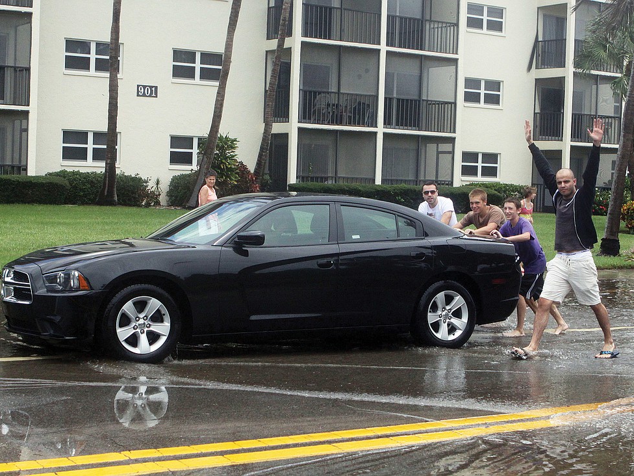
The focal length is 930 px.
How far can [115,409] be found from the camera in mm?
6092

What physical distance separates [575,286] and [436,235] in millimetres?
1412

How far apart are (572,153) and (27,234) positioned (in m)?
28.2

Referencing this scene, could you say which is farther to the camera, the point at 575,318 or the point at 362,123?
the point at 362,123

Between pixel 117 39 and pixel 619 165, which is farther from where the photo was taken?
pixel 117 39

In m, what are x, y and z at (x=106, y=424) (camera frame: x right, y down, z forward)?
(-1.30, 1.15, 5.70)

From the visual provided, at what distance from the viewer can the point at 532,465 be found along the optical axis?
5102 mm

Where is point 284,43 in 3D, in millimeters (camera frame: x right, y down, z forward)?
(-1126, -6676, 31738)

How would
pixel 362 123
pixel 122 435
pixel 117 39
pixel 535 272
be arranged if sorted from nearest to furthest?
pixel 122 435 → pixel 535 272 → pixel 117 39 → pixel 362 123

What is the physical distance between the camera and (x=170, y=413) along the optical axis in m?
6.05

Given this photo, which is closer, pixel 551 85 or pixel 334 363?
pixel 334 363

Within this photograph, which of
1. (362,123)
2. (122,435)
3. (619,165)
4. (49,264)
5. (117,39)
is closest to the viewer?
(122,435)

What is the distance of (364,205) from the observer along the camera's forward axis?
893 centimetres

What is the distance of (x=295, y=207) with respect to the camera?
8631mm

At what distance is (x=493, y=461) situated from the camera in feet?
17.0

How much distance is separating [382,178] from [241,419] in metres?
31.1

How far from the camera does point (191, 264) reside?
7881 mm

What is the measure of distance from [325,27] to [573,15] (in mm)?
11694

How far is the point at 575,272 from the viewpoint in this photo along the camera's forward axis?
8.54 meters

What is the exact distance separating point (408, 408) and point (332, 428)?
83 cm

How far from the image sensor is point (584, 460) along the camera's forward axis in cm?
524

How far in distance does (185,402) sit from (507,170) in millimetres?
34642

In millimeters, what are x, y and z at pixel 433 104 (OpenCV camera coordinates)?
(4630, -5302, 36815)
